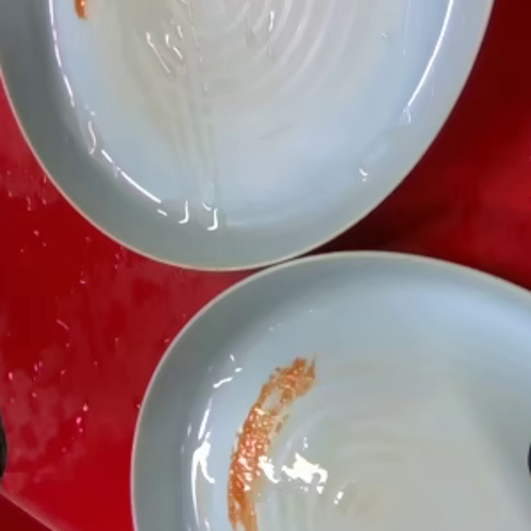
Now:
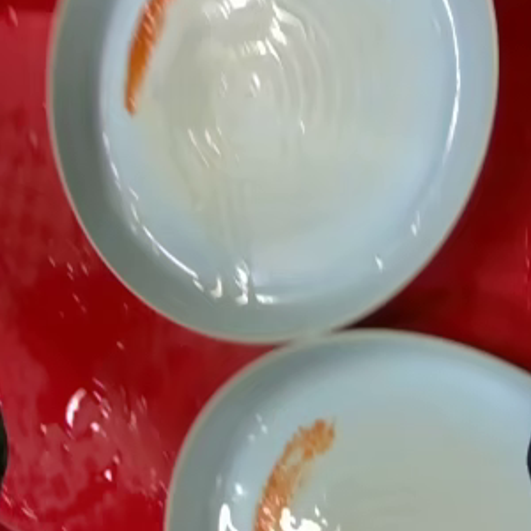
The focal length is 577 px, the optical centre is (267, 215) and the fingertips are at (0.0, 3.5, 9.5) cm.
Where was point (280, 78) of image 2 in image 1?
out of view
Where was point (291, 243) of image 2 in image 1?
[263, 158]
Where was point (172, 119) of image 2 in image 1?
[127, 20]
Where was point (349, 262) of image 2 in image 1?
[330, 176]
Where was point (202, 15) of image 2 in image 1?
out of view
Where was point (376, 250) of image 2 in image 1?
[360, 160]
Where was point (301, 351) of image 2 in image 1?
[277, 279]
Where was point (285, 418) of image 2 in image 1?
[261, 357]
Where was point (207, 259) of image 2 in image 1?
[172, 182]
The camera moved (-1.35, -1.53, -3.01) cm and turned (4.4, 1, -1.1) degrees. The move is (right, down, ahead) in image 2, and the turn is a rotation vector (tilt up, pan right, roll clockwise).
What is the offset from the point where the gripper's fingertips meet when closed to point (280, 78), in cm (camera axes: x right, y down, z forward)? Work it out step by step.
Same point in image 1: out of view, so can't triangulate
Depth ~ 21.8 cm
Right of the camera = (x - centre x) * depth / focal length = (280 - 267) * 21.8 / 577 = 0.5 cm
Down from the camera = (y - centre y) * depth / focal length = (78 - 215) * 21.8 / 577 = -5.2 cm
Offset = (right, down, depth) - fingertips = (0.5, -5.2, 21.8) - (0.0, 3.5, 9.5) = (0.5, -8.7, 12.3) cm
Between the fingers? no
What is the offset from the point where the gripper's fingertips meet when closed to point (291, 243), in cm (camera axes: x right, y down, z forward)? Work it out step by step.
Same point in image 1: (263, 158)
Lens distortion: small
Without the rotation = (263, 158) rotated by (-4.4, -1, 1.1) degrees = (254, 202)
Disparity in y = 202 - 243 = -41 px
Pixels from centre = 202 - 215 = -13 px
Depth = (focal length * move down - pixels from centre * move ahead) / disparity = (577 * (-1.53) - (-13) * (-3.01)) / (-41) = (-882.81 - 39.13) / (-41) = -921.94 / (-41) = 22.5 cm
Right of the camera = (x - centre x) * depth / focal length = (291 - 267) * 22.5 / 577 = 0.9 cm
Down from the camera = (y - centre y) * depth / focal length = (243 - 215) * 22.5 / 577 = 1.1 cm
Offset = (right, down, depth) - fingertips = (0.9, 1.1, 22.5) - (0.0, 3.5, 9.5) = (0.9, -2.4, 13.0) cm
Between the fingers? no
